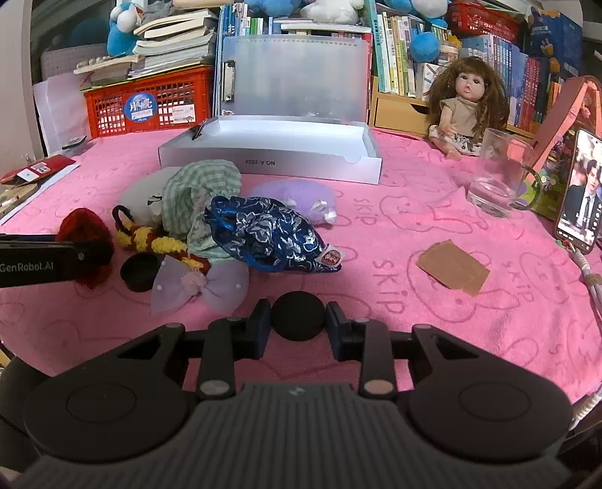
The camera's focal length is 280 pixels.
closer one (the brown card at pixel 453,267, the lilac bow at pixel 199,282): the lilac bow
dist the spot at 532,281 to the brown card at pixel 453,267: 9.6 cm
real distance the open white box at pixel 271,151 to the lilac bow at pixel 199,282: 20.8 cm
